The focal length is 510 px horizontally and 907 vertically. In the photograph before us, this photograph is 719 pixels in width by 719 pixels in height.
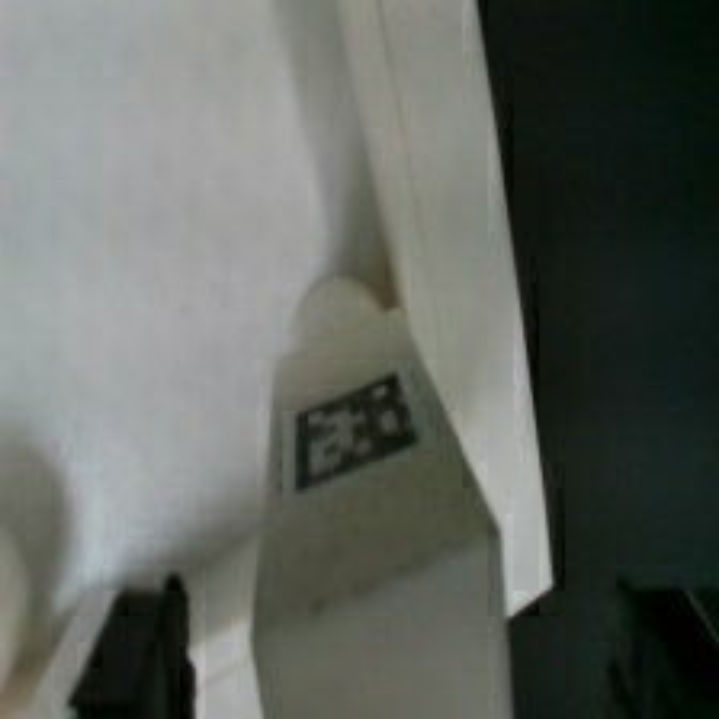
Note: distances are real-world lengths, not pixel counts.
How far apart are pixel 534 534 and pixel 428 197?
0.196 feet

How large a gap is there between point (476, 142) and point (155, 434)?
0.326 ft

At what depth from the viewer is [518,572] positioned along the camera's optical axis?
0.137 meters

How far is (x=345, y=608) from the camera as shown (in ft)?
0.214

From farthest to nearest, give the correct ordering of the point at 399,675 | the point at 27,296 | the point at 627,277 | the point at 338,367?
the point at 627,277 > the point at 27,296 > the point at 338,367 > the point at 399,675

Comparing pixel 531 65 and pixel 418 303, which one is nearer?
pixel 418 303

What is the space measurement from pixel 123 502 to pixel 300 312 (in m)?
0.060

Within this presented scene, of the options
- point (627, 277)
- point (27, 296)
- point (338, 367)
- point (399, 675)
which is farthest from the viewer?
point (627, 277)

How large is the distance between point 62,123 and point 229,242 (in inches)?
1.74

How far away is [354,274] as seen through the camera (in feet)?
0.479

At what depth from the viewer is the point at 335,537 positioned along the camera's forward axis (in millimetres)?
74

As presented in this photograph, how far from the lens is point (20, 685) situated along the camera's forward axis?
15.0 centimetres

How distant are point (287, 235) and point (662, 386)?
0.124m

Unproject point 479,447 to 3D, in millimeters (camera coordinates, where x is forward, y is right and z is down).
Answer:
(129, 29, 14)

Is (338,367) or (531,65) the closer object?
(338,367)

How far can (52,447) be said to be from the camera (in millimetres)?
143

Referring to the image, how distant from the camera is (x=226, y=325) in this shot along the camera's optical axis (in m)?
0.144

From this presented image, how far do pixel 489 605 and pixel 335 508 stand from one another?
25 mm

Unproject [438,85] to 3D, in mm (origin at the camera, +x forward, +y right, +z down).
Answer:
(113, 16, -34)

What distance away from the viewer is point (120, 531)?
14.9cm

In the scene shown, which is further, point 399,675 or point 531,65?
point 531,65

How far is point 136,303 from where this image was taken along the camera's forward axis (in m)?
0.140

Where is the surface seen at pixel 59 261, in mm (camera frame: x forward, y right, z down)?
(136, -81, -14)
